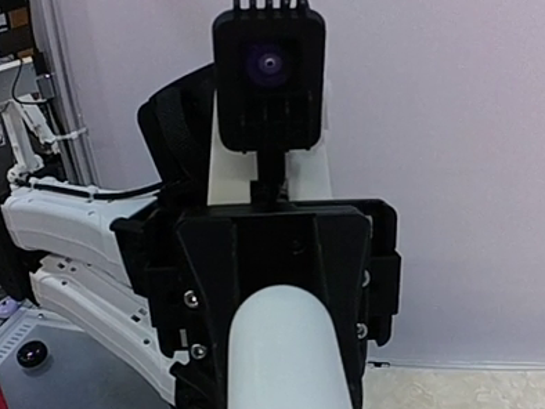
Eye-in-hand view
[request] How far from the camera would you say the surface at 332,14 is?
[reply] 43.9 cm
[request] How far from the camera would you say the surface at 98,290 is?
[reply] 41.0 cm
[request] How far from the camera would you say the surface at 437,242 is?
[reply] 50.1 cm
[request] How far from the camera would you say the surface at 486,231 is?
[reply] 47.9 cm
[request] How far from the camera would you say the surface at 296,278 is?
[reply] 17.2 cm
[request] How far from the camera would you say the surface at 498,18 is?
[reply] 39.1 cm
